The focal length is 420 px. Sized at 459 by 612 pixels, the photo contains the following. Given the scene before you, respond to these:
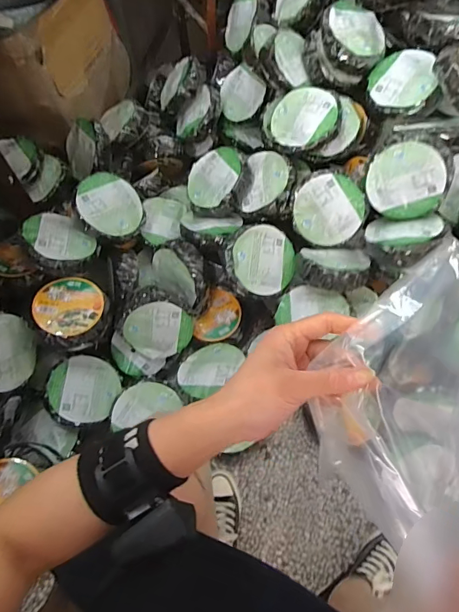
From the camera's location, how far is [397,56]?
0.965 meters

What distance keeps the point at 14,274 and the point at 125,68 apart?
0.756m

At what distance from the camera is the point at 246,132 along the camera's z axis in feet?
3.902

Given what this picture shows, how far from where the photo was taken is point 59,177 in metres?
1.048

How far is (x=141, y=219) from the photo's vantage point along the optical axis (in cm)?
99.7

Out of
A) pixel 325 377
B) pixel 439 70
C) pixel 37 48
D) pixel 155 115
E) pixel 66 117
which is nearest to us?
pixel 325 377

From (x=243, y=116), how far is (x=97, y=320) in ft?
2.287

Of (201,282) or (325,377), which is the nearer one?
(325,377)

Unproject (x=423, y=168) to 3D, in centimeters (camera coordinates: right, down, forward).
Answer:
(38.5, -27.2, 83.3)

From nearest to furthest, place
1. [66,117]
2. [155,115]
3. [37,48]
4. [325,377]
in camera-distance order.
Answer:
[325,377]
[37,48]
[66,117]
[155,115]

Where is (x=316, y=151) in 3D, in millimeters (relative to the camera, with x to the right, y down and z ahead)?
(199, -353, 961)

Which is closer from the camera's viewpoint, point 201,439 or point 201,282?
point 201,439

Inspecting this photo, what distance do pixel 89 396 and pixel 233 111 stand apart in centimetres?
84.6

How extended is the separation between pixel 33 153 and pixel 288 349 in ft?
3.068

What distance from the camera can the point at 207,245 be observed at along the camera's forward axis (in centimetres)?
96.2

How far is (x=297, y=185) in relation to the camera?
935 millimetres

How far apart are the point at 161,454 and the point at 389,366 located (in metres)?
0.711

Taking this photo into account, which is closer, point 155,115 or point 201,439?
point 201,439

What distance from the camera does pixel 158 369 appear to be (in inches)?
38.39

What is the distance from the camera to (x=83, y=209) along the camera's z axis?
0.945 meters

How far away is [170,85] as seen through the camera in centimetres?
120.8

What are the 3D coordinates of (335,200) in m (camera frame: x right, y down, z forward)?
(0.229, -0.228, 0.905)

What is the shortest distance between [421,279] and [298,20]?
2.408 ft
